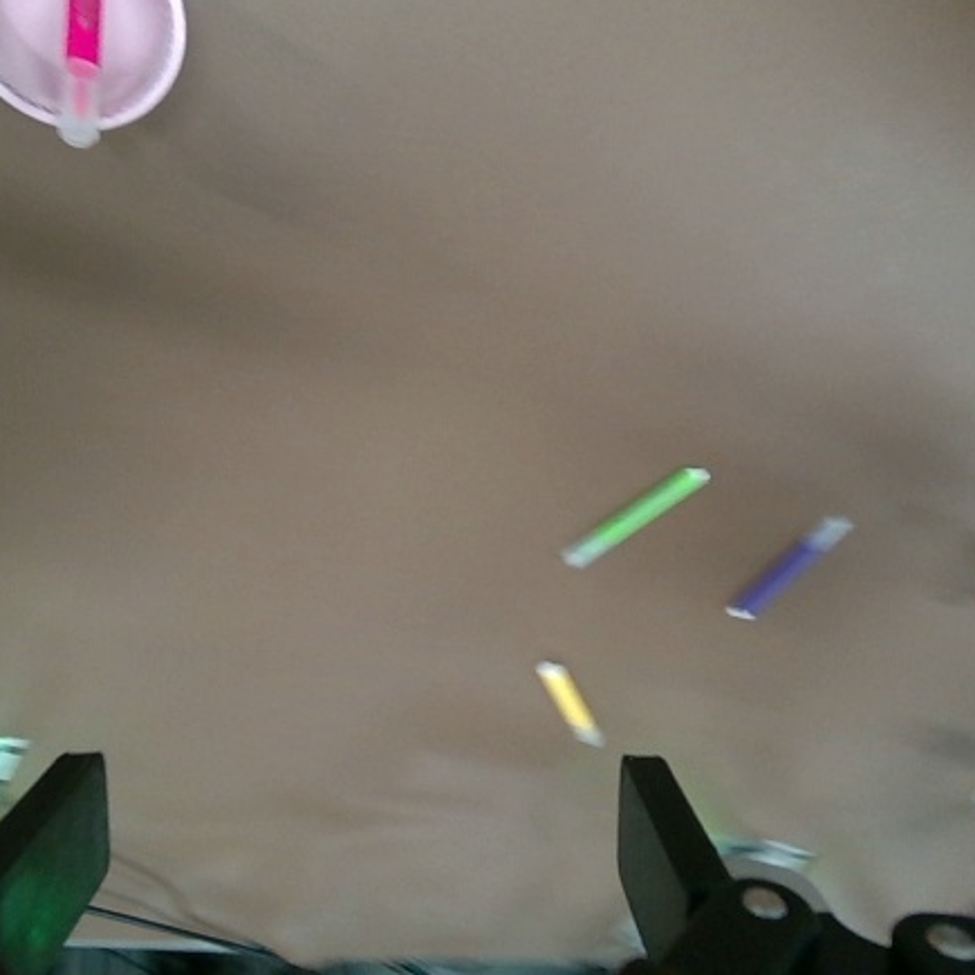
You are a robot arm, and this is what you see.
Centering the claw on the pink marker means moving it 14 centimeters to the left and 18 centimeters up.
In the gripper's forward direction, the gap from the tips to the pink marker measures 22 centimeters.
